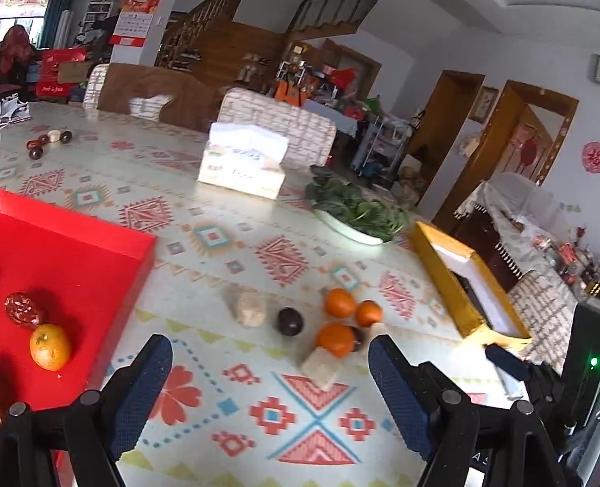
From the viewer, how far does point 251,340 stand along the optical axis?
240 millimetres

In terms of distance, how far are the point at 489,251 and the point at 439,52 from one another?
3592 mm

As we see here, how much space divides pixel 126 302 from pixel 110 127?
0.535 m

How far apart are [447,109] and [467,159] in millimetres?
1109

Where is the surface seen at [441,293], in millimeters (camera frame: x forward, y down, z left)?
(465, 86, -258)

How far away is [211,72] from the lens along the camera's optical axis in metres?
3.068

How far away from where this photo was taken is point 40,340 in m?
0.118

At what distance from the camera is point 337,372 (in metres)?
0.217

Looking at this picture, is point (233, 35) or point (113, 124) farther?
point (233, 35)

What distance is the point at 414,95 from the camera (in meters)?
3.821

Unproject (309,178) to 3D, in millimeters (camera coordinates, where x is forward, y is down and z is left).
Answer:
(658, -151, -24)

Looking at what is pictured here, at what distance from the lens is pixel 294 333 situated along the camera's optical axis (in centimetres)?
25.2

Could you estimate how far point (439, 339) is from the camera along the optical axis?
35.8cm

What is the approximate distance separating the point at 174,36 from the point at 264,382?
3631 millimetres

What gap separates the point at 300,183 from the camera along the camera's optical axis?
2.017 ft

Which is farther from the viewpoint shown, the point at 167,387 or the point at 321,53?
the point at 321,53

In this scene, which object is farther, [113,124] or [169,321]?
[113,124]

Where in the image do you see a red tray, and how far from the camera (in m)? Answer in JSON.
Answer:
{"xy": [41, 230], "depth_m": 0.212}
